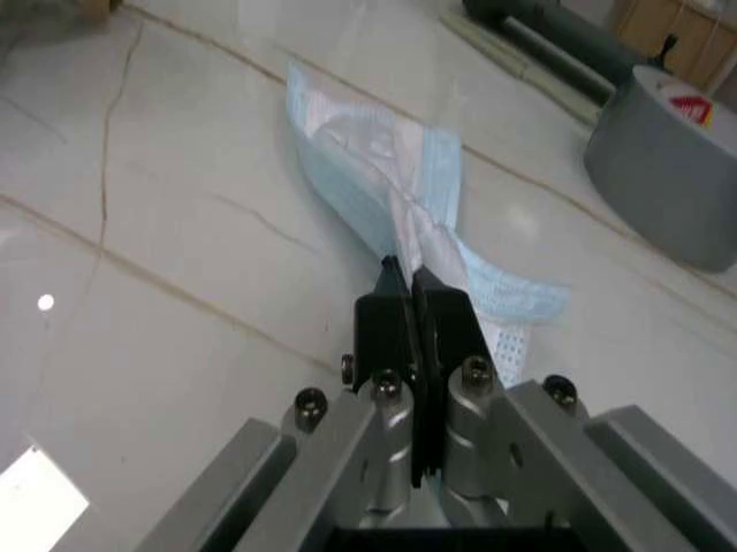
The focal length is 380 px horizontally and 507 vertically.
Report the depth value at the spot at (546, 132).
Around 26.4 cm
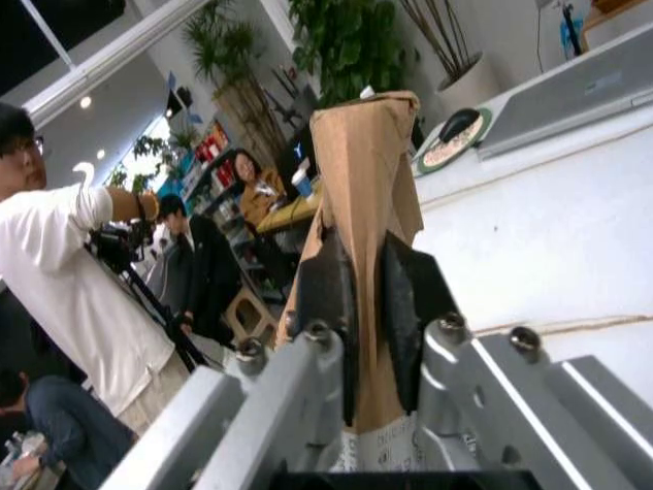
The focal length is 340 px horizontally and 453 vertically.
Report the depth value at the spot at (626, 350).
Around 31.4 cm
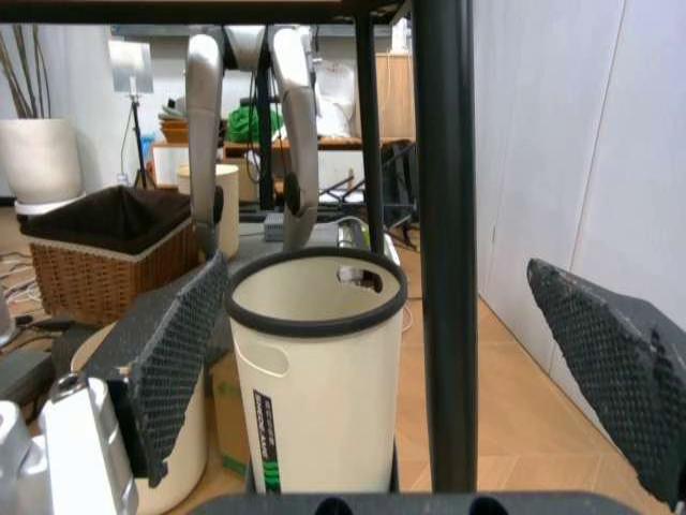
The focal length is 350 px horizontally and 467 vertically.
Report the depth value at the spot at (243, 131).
Around 220.9 cm
